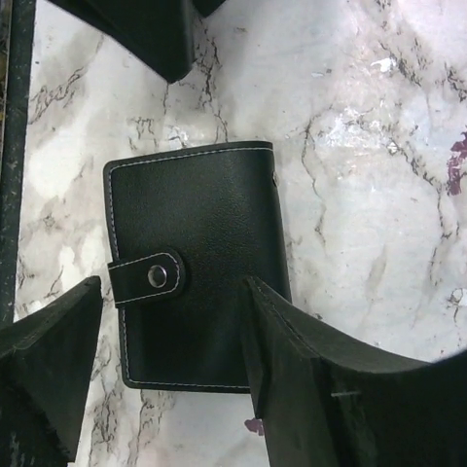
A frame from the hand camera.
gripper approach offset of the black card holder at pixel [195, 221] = 26 mm.
